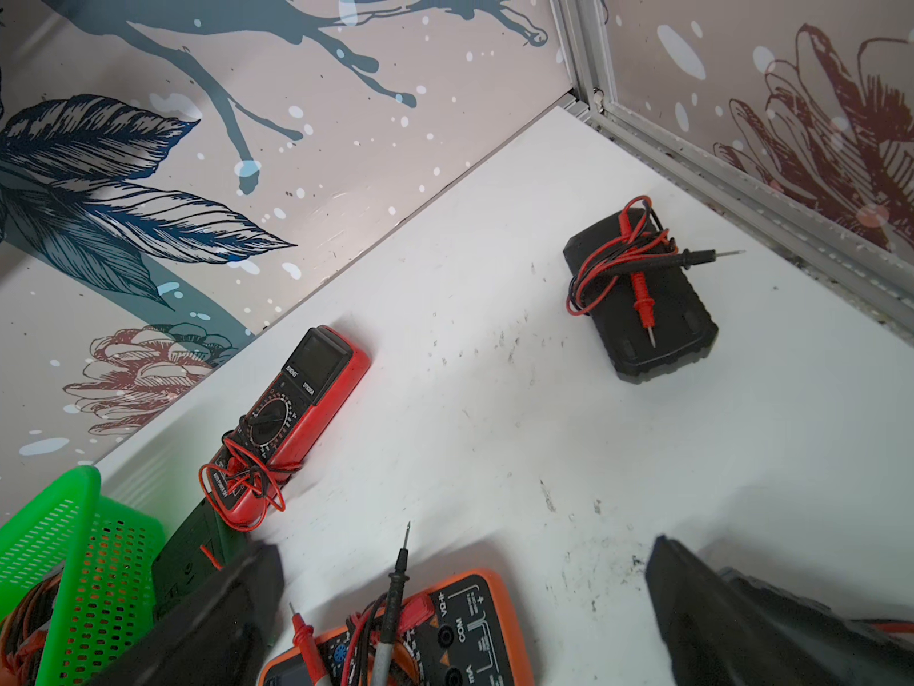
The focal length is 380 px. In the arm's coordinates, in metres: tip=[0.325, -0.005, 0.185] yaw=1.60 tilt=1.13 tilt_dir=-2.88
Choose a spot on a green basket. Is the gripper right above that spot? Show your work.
Green basket: pixel (83, 525)
Spot straight below the gripper: (595, 601)
Gap right in the picture ≈ -0.414 m
Gap up in the picture ≈ 0.053 m
Picture right, in the arm's axes = (cos(yaw), sin(yaw)) = (cos(1.60), sin(1.60)) = (-0.029, 1.000)
Picture up, in the arm's axes = (-sin(yaw), cos(yaw)) = (-1.000, -0.029)
Move = gap right × picture right + gap up × picture up = -0.414 × (-0.029, 1.000) + 0.053 × (-1.000, -0.029) = (-0.041, -0.416) m
New position = tip + move = (0.325, -0.005) + (-0.041, -0.416) = (0.284, -0.421) m
Distance to move = √((-0.041)² + (-0.416)²) = 0.418 m
Lined up (within 0.02 m)? 0.418 ≥ 0.02, so no
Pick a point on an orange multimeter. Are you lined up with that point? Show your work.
Orange multimeter: pixel (464, 644)
Spot straight below the gripper: (595, 601)
Gap right in the picture ≈ -0.071 m
Gap up in the picture ≈ -0.020 m
Picture right, in the arm's axes = (cos(yaw), sin(yaw)) = (cos(1.60), sin(1.60)) = (-0.029, 1.000)
Picture up, in the arm's axes = (-sin(yaw), cos(yaw)) = (-1.000, -0.029)
Move = gap right × picture right + gap up × picture up = -0.071 × (-0.029, 1.000) + (-0.020) × (-1.000, -0.029) = (0.022, -0.070) m
New position = tip + move = (0.325, -0.005) + (0.022, -0.070) = (0.347, -0.075) m
Distance to move = √(0.022² + (-0.070)²) = 0.073 m
Lined up (within 0.02 m)? 0.073 ≥ 0.02, so no
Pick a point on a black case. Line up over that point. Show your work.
Black case: pixel (685, 332)
Spot straight below the gripper: (595, 601)
Gap right in the picture ≈ 0.086 m
Gap up in the picture ≈ 0.132 m
Picture right, in the arm's axes = (cos(yaw), sin(yaw)) = (cos(1.60), sin(1.60)) = (-0.029, 1.000)
Picture up, in the arm's axes = (-sin(yaw), cos(yaw)) = (-1.000, -0.029)
Move = gap right × picture right + gap up × picture up = 0.086 × (-0.029, 1.000) + 0.132 × (-1.000, -0.029) = (-0.134, 0.082) m
New position = tip + move = (0.325, -0.005) + (-0.134, 0.082) = (0.191, 0.077) m
Distance to move = √((-0.134)² + 0.082²) = 0.157 m
Lined up to begin with (within 0.02 m)? 0.157 ≥ 0.02, so no
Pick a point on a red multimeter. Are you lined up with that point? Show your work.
Red multimeter: pixel (255, 463)
Spot straight below the gripper: (595, 601)
Gap right in the picture ≈ -0.283 m
Gap up in the picture ≈ 0.102 m
Picture right, in the arm's axes = (cos(yaw), sin(yaw)) = (cos(1.60), sin(1.60)) = (-0.029, 1.000)
Picture up, in the arm's axes = (-sin(yaw), cos(yaw)) = (-1.000, -0.029)
Move = gap right × picture right + gap up × picture up = -0.283 × (-0.029, 1.000) + 0.102 × (-1.000, -0.029) = (-0.094, -0.286) m
New position = tip + move = (0.325, -0.005) + (-0.094, -0.286) = (0.231, -0.291) m
Distance to move = √((-0.094)² + (-0.286)²) = 0.301 m
Lined up (within 0.02 m)? 0.301 ≥ 0.02, so no
